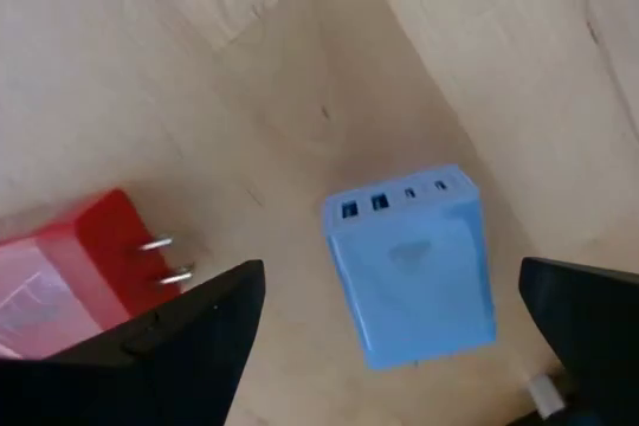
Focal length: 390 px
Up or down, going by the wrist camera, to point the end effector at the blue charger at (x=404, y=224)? up
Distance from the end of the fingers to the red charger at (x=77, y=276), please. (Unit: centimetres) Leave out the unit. 8.8
